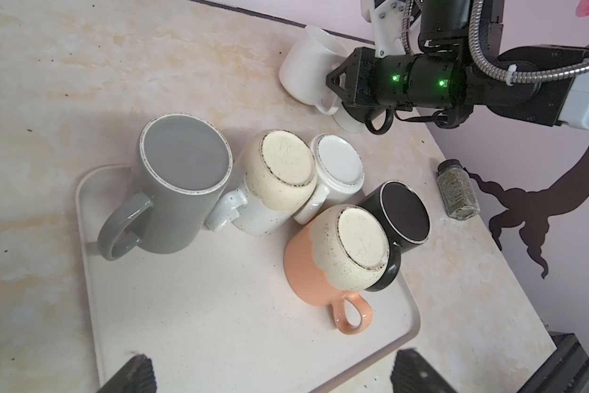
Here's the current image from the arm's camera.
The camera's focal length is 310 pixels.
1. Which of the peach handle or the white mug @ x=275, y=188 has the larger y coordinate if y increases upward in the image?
the white mug
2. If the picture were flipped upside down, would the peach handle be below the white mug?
no
